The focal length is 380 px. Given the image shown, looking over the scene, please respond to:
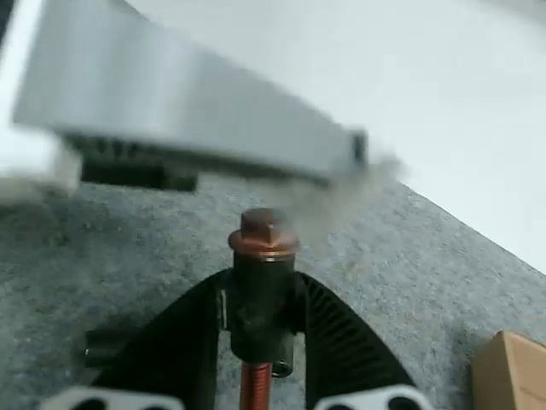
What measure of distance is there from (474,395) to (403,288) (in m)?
0.091

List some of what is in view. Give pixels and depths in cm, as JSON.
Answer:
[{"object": "copper bolt", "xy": [260, 233], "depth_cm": 10.0}, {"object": "loose black sleeve", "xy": [107, 348], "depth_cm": 18.6}]

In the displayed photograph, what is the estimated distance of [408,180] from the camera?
18.28 inches

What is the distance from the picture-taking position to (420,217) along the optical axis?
420 mm

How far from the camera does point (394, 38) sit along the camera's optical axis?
41.4 cm

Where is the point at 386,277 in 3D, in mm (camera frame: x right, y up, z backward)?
(87, -60, -322)

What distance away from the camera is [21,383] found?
173 millimetres

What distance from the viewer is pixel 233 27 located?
51.9 cm

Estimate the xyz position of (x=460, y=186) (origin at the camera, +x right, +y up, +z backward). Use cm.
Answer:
(19.9, 2.1, -43.4)

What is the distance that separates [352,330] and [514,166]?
38.0 centimetres

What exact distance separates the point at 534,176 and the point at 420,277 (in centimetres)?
17.1

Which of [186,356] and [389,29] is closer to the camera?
[186,356]

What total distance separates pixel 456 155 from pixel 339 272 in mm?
217

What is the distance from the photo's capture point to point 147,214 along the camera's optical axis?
0.280 metres

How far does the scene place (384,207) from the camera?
411mm

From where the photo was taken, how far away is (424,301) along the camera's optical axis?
0.315 metres

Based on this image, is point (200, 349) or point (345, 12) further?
point (345, 12)

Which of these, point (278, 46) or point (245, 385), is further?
point (278, 46)
